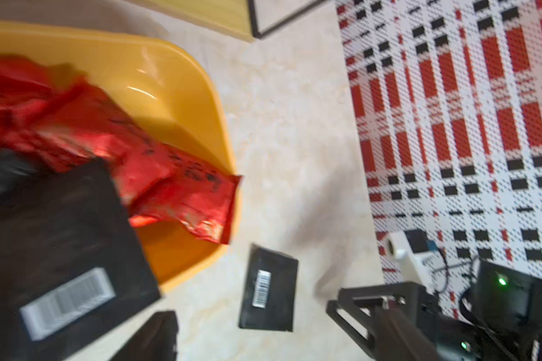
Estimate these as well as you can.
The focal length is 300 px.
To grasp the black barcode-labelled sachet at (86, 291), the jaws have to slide left.
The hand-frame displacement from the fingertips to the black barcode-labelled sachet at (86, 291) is 0.108 m to the left, 0.056 m down and 0.060 m forward.
